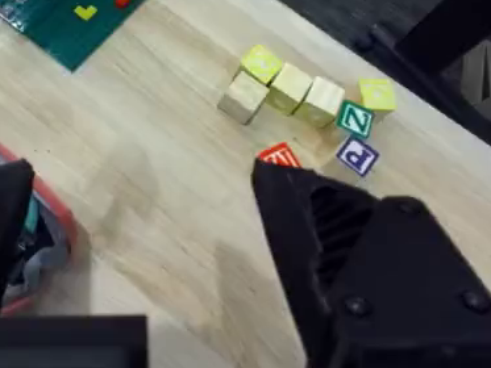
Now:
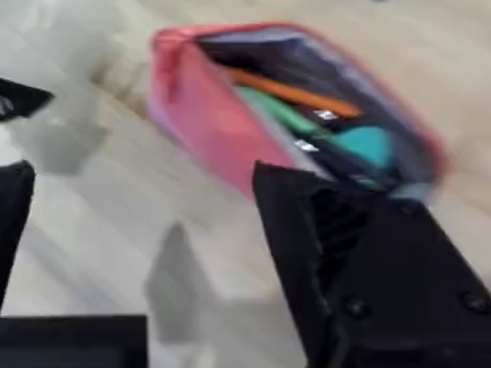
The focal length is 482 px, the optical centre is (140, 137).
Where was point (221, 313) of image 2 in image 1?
out of view
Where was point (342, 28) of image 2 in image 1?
[34, 90]
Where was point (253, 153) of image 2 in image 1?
out of view
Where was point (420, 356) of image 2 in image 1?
on the gripper
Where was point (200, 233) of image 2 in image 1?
out of view
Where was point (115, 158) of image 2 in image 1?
out of view
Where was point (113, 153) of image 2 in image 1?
out of view
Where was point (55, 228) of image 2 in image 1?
out of view
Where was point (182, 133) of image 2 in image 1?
out of view
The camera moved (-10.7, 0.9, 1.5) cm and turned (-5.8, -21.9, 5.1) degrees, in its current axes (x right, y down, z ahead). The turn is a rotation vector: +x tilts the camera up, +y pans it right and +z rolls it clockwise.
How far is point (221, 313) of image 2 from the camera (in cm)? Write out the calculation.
Same point in image 1: out of view, so can't triangulate
Depth by eye ≈ 37.4 cm
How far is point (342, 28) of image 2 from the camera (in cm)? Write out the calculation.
Same point in image 1: (34, 90)
Lens distortion: small
Corrected for the turn = (34, 90) rotated by (5.8, 21.9, -5.1) degrees = (214, 42)
Shift in x = 214 − 342 = -128 px
Pixels from centre = 214 − 140 = 74 px
Depth = (focal length × move right − pixels from centre × move ahead) / shift = (482 × (-10.7) − 74 × 1.5) / (-128) = (-5157.4 − 111) / (-128) = -5268.4 / (-128) = 41.2 cm
